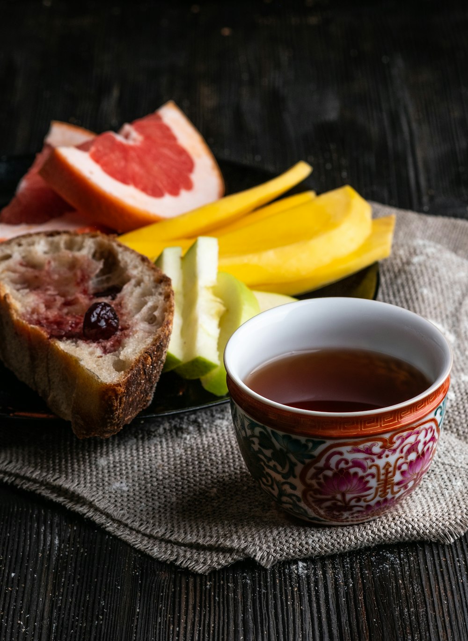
Taking depth into account, the mango slice at (213, 213) and the grapefruit wedge at (137, 171) are 5.7 cm apart.
The picture puts the mango slice at (213, 213) at a depth of 53.4 cm.
Relative to the camera, the teacup at (338, 440) sits at a depth of 35.8 cm.
The depth of the grapefruit wedge at (137, 171) is 56.8 cm.
The camera sees the whole cranberry at (100, 322) at a depth of 43.0 cm.
